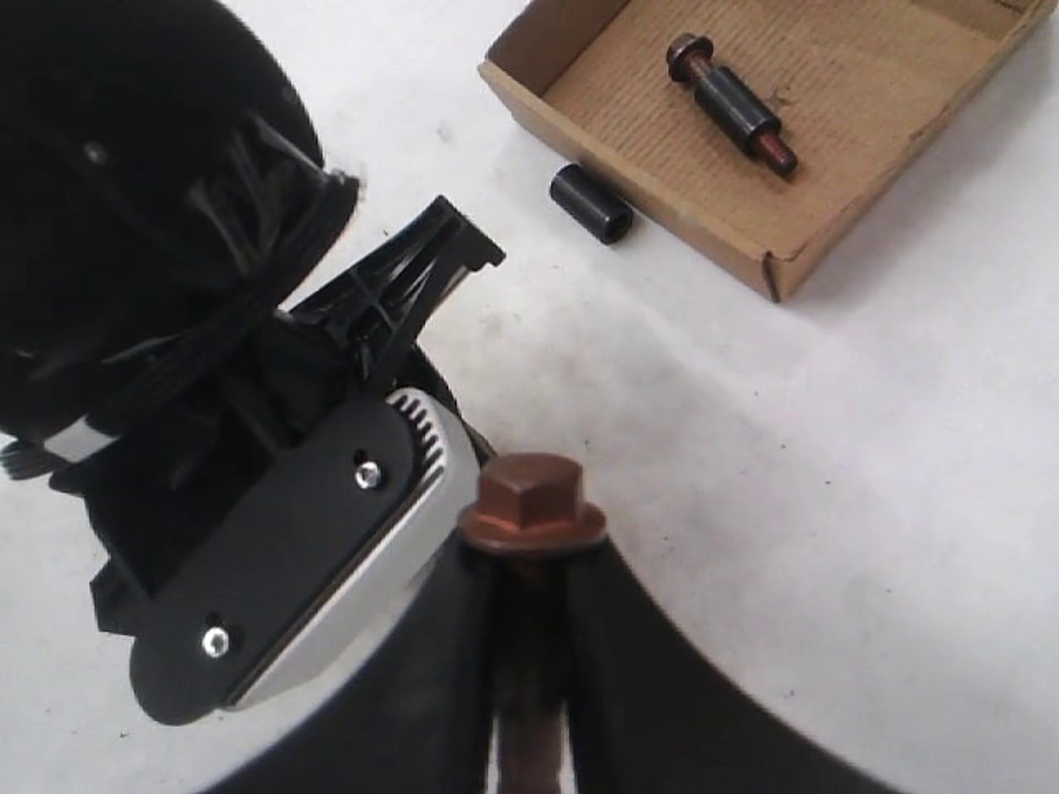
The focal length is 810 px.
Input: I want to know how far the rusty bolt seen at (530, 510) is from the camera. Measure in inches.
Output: 4.1 inches
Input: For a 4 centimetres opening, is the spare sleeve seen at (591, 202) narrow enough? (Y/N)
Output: Y
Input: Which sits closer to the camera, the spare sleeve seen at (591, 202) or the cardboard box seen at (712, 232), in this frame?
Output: the cardboard box
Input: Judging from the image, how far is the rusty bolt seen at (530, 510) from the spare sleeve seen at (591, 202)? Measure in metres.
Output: 0.234 metres
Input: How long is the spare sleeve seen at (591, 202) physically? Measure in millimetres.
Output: 38 millimetres
